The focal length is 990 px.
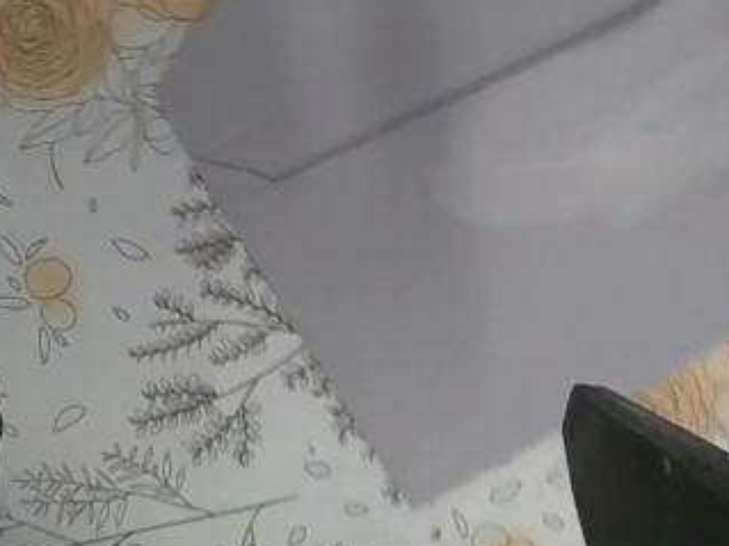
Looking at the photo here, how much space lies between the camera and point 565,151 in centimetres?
24.4

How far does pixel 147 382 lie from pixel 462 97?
111 millimetres

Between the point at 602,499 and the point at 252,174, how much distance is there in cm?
13.9

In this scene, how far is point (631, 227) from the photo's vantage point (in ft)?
0.81

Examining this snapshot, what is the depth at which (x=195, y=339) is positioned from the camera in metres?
0.26

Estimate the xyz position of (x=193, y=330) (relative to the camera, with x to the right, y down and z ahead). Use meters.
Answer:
(-0.045, 0.015, 0.257)

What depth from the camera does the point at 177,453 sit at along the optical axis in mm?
265

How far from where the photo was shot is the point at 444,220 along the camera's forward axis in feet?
0.81

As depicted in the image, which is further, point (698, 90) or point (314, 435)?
point (314, 435)

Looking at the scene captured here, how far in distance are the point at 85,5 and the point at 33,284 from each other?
7.4 cm

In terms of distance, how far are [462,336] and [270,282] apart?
0.168 feet

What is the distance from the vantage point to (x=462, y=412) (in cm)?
25.9

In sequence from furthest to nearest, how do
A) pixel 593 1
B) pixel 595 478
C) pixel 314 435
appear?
pixel 314 435 > pixel 593 1 > pixel 595 478

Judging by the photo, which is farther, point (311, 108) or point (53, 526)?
point (53, 526)

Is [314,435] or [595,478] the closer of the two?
[595,478]

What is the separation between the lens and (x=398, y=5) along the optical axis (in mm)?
237

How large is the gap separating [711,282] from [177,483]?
14.9 cm

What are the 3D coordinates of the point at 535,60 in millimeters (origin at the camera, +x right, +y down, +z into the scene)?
(41, -51, 240)

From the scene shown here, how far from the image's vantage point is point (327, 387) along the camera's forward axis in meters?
0.26

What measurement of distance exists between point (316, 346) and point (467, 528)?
65 millimetres

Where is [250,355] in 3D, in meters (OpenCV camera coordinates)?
(-0.030, 0.022, 0.258)

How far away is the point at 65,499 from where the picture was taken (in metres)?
0.27

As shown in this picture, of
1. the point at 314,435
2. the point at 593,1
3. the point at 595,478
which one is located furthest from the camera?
the point at 314,435
